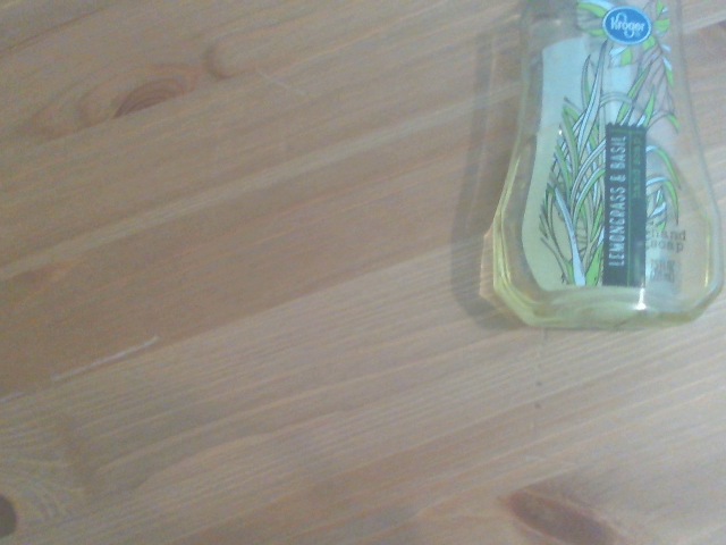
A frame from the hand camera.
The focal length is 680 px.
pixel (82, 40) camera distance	27 cm
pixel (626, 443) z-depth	25 cm
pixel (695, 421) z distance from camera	25 cm
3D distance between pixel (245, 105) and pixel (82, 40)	7 cm
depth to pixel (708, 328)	25 cm
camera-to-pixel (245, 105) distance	27 cm
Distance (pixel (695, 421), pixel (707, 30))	15 cm
